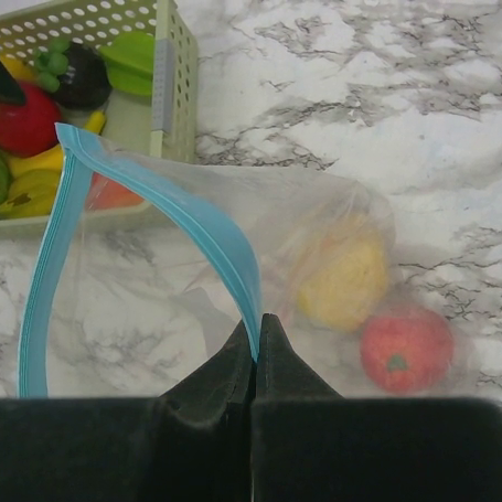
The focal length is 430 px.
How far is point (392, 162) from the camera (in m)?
0.367
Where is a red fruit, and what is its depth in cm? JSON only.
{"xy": [407, 344], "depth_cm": 32.5}
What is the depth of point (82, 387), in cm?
42.6
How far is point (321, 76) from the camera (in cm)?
39.7
